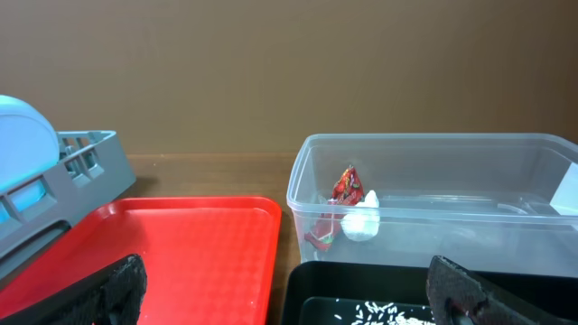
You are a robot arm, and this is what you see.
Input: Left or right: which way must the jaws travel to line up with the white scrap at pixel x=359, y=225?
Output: Right, I think.
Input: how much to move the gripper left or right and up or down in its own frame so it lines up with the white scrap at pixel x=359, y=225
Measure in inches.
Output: It's 2.6 in to the right and 3.5 in down in the gripper's frame.
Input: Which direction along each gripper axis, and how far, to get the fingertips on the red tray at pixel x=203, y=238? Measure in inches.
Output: Using the gripper's own axes, the move from the fingertips to the red tray at pixel x=203, y=238 is 4.4 in to the left, 7.4 in down and 9.6 in forward.
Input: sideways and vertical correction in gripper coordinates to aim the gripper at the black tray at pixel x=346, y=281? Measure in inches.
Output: The in-plane displacement from the gripper axis to the black tray at pixel x=346, y=281 amounts to 2.3 in to the right and 6.2 in down.
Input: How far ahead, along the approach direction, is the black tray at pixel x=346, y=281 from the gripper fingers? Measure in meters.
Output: Approx. 0.143 m.
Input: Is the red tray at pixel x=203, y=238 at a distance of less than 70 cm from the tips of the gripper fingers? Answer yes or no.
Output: yes
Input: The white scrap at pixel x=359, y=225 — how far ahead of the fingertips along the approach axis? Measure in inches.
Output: 5.7 in more.
